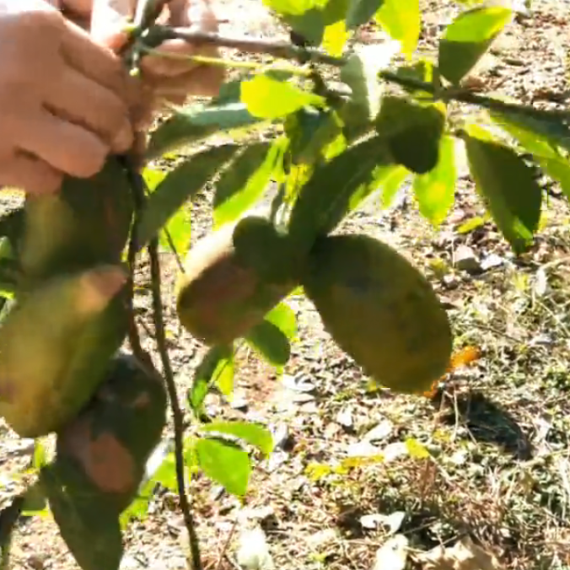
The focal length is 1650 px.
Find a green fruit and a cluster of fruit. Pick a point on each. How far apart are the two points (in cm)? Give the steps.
Green fruit: at (58, 348), depth ≈ 77.5 cm
Cluster of fruit: at (77, 347), depth ≈ 77.8 cm
Gap across the image ≈ 0.9 cm
Depth gap = 77.8 - 77.5 = 0.3 cm
Straight-line distance = √(gap across the image² + depth gap²) = √(0.9² + 0.3²) = 0.9 cm
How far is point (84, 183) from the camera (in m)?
0.785
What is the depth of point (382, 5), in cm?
76.3
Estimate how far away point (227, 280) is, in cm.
80.6
